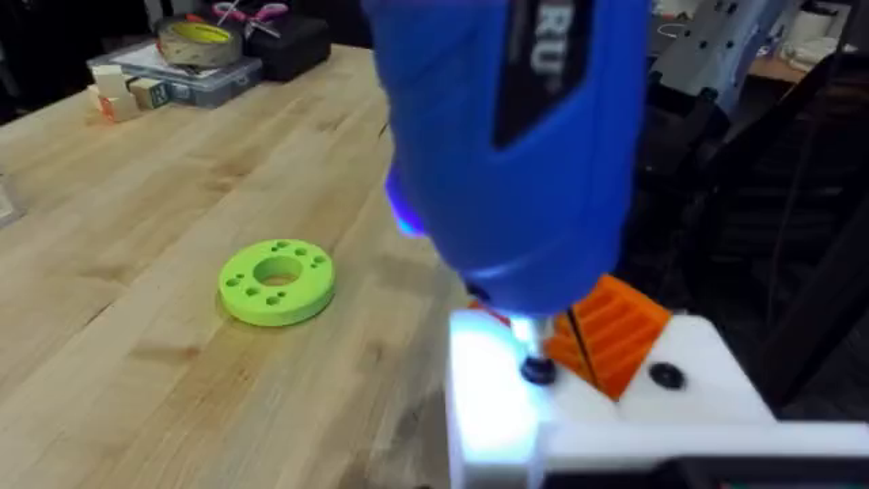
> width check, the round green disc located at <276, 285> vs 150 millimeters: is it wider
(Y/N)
N
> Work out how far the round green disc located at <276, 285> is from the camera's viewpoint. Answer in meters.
Roughly 0.400 meters
